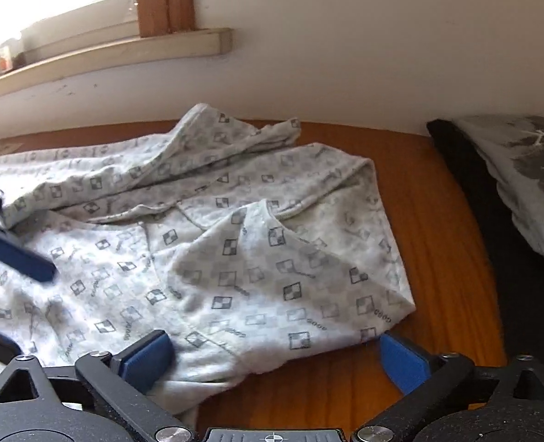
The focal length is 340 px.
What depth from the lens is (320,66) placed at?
14.17 inches

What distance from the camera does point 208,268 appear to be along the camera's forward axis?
177 millimetres

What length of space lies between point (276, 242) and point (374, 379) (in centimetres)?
8.0

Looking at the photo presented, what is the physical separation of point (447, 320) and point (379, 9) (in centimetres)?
31.9

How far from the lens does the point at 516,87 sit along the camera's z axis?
1.046 feet

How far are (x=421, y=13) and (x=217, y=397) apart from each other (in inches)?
15.52

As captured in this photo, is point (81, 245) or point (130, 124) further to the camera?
point (130, 124)

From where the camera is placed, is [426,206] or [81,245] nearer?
[81,245]

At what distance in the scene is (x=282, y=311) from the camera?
158 mm

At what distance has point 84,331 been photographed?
0.496 ft

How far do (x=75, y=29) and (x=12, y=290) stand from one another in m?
0.489

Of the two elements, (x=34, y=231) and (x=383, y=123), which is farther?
(x=383, y=123)

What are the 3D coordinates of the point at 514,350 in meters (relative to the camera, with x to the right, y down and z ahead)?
(0.125, 0.063, 0.135)

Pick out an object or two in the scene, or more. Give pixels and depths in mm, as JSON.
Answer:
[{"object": "wooden table", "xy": [443, 223], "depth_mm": 235}]

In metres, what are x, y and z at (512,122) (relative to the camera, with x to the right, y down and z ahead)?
(0.273, -0.121, 0.313)

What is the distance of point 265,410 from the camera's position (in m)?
0.129

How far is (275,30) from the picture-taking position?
13.44 inches

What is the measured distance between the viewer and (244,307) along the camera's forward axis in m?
0.160
